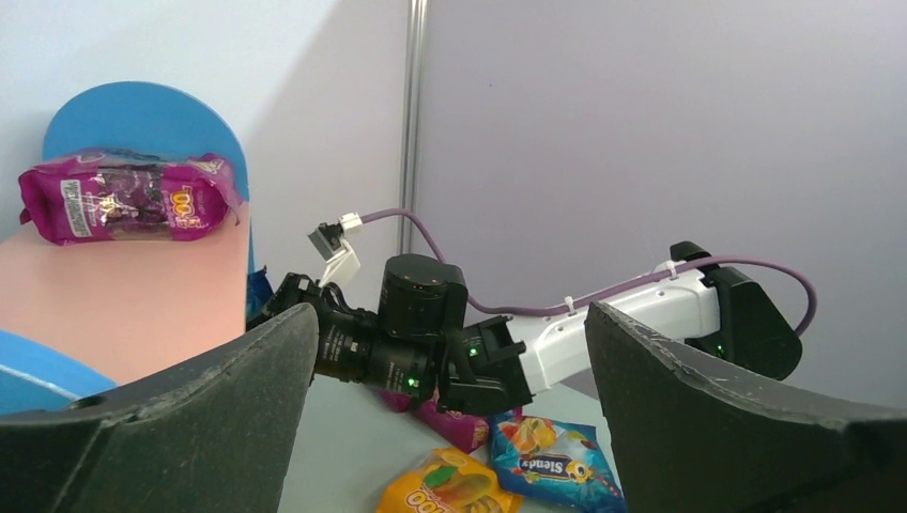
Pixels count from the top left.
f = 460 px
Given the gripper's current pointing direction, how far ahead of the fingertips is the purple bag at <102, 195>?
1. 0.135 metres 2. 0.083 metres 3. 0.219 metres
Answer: 3
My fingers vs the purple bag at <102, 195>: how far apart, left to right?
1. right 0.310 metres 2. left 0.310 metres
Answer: 2
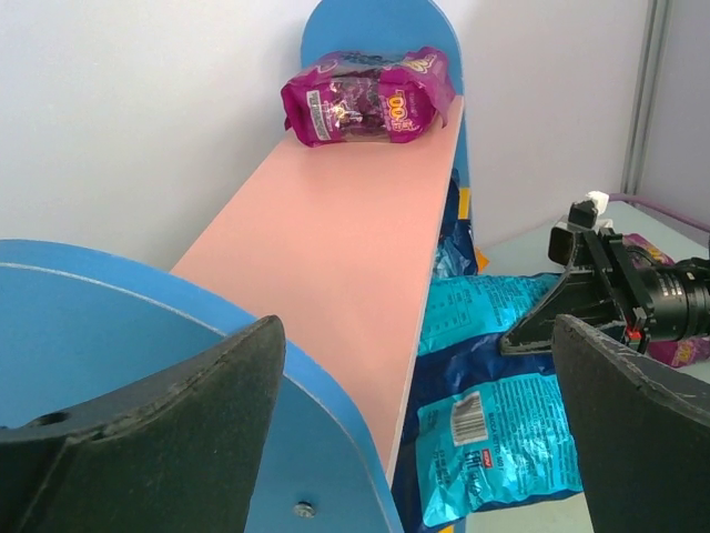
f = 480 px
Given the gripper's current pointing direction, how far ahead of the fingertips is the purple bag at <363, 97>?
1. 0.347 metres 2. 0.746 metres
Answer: 1
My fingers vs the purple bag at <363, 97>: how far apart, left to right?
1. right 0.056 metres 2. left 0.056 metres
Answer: 2
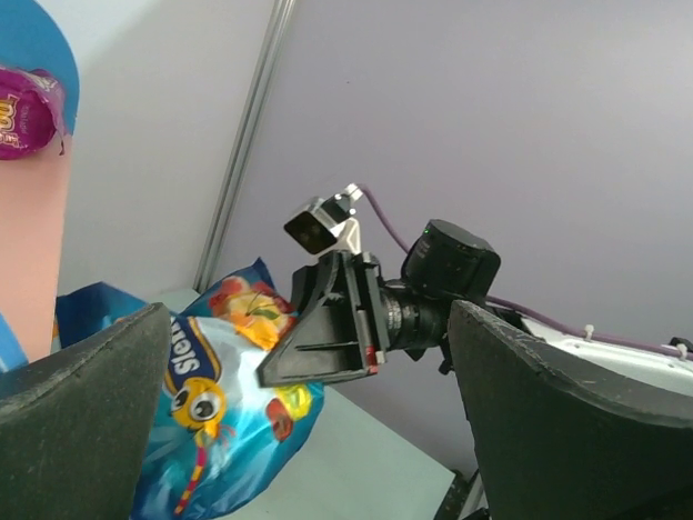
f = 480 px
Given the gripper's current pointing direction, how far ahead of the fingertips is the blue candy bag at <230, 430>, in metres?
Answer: 0.020 metres
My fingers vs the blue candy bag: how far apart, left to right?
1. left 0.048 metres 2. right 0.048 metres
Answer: 1
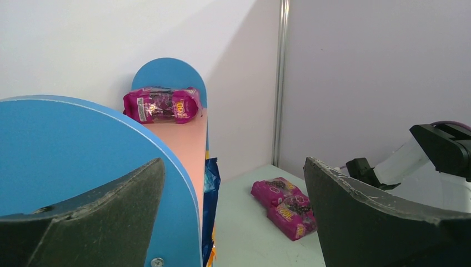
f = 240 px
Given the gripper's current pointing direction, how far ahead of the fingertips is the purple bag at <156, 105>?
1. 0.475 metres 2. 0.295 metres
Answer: 2
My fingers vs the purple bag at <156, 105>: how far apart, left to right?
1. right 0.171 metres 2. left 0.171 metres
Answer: 2
